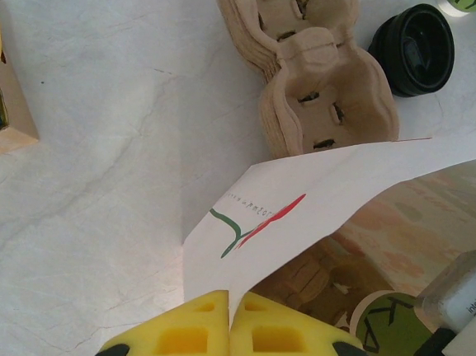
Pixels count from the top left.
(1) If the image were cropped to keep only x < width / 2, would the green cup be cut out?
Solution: yes
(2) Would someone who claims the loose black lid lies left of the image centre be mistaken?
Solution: yes
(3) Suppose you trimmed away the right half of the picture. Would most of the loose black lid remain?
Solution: no
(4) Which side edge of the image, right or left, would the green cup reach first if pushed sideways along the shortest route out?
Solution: right
